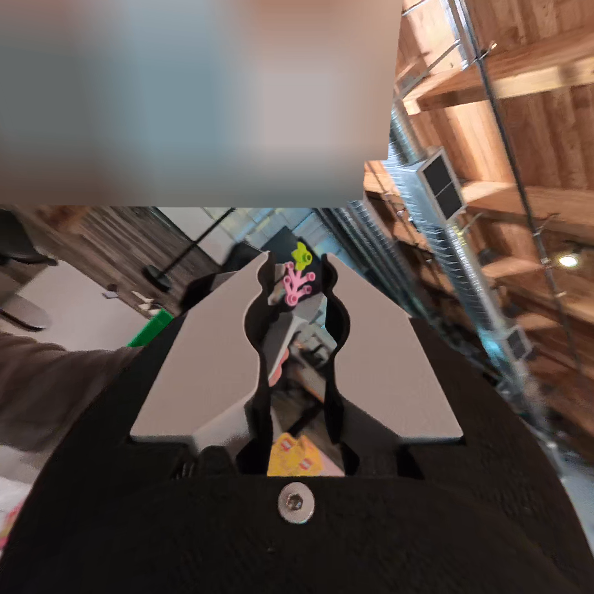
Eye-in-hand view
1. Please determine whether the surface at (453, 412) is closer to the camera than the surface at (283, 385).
yes
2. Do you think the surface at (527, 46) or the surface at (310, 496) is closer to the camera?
the surface at (310, 496)
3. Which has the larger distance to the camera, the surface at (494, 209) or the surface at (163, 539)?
the surface at (494, 209)
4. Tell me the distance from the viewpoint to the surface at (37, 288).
58 cm
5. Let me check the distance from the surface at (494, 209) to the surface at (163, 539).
372 cm
